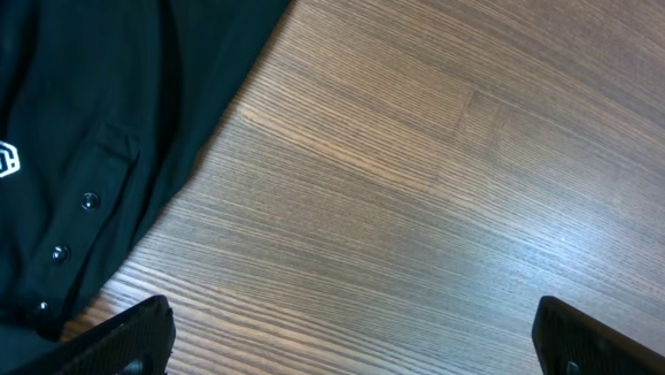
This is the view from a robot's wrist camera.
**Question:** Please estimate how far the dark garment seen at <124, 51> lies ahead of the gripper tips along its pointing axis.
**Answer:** 17.9 centimeters.

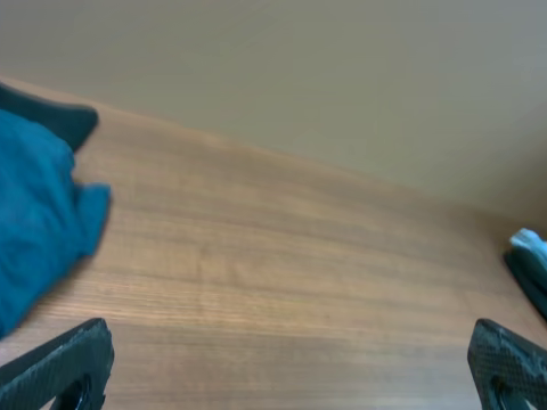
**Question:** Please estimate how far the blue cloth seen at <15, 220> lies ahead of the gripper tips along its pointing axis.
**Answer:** 18.9 centimeters.

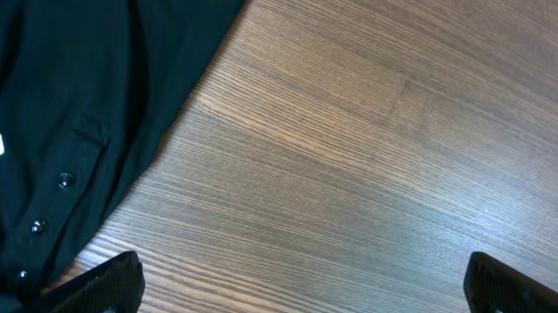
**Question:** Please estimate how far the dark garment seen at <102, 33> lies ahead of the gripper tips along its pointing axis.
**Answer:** 18.3 centimeters.

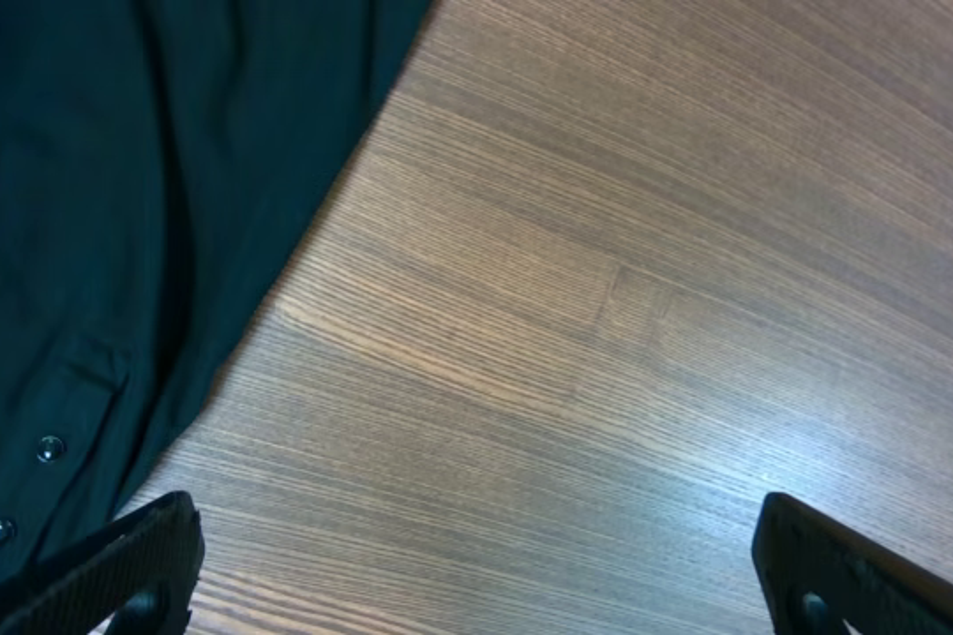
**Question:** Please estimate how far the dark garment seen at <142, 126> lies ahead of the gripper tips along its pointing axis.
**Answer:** 19.6 centimeters.

